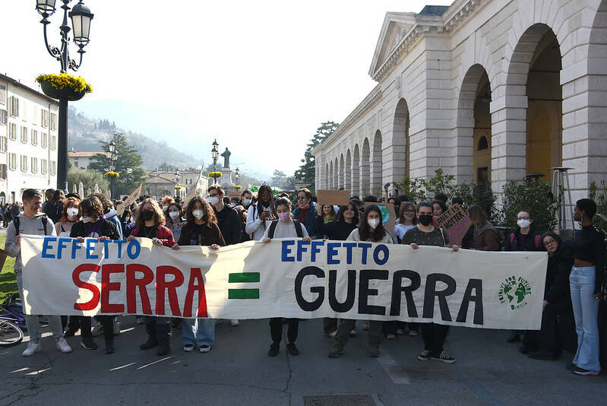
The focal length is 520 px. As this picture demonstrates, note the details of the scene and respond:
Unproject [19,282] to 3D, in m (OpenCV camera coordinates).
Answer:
(-3.51, 0.98, 6.41)

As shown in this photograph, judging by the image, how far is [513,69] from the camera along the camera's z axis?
49.7ft

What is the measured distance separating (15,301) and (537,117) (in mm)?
21212

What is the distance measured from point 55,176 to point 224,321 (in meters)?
70.5

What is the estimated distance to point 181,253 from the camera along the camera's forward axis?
6523 mm

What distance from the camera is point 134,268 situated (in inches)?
257

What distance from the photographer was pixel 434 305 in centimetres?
632

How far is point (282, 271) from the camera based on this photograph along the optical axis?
648 cm

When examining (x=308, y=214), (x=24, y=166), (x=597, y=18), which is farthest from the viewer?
(x=24, y=166)

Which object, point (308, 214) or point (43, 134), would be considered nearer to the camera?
point (308, 214)

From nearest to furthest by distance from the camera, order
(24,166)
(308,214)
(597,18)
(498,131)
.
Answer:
(308,214)
(597,18)
(498,131)
(24,166)

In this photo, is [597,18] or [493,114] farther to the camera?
[493,114]

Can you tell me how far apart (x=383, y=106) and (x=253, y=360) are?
23.6 meters

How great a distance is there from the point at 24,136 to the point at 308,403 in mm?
63875

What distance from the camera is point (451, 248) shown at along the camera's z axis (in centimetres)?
637

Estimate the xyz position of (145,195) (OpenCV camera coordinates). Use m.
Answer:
(-4.11, -0.19, 13.50)

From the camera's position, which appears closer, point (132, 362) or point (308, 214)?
point (132, 362)

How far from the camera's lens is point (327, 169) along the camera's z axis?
2613 inches

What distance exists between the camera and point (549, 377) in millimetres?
5609

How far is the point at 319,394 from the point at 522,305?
9.32ft

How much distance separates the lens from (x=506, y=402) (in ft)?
16.1

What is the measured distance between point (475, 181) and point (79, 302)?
2543 centimetres

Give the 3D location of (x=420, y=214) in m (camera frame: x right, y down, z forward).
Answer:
(1.47, 0.15, 6.52)
